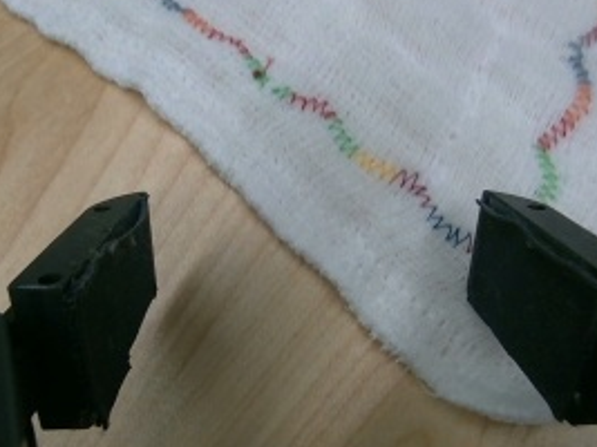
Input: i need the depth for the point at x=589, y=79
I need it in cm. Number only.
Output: 12.6
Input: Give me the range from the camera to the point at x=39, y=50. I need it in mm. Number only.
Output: 134
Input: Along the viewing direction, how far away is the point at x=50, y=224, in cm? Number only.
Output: 11.5
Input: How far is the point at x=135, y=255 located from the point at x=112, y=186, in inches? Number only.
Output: 1.6
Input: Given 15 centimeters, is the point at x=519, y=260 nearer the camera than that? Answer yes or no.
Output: Yes
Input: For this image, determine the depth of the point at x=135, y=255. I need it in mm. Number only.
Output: 85
